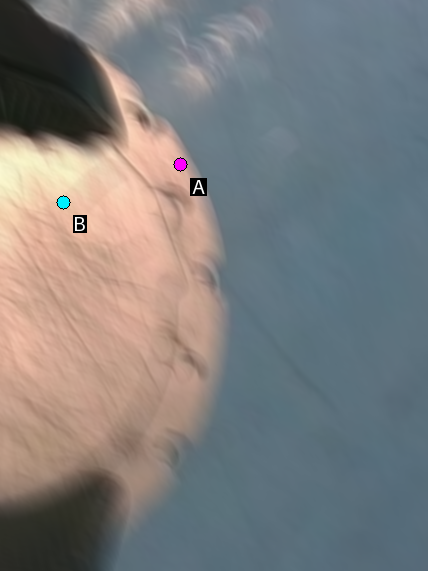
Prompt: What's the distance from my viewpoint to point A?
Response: 0.120 meters

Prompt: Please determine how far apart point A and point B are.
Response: 0.030 meters

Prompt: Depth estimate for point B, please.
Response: 0.096 meters

